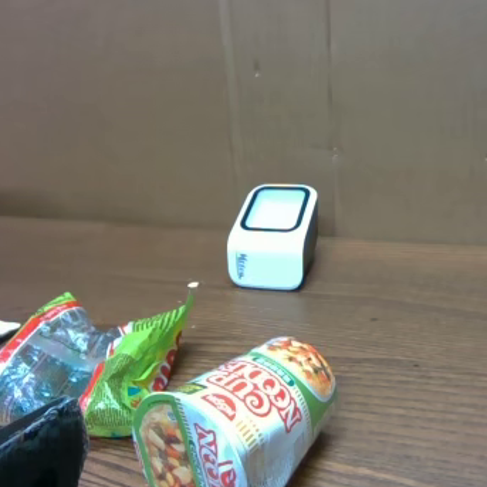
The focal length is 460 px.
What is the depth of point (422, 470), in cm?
30.1
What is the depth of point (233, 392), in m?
0.255
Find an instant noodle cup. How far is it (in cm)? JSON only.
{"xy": [226, 432], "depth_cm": 23.0}
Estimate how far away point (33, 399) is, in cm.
33.5
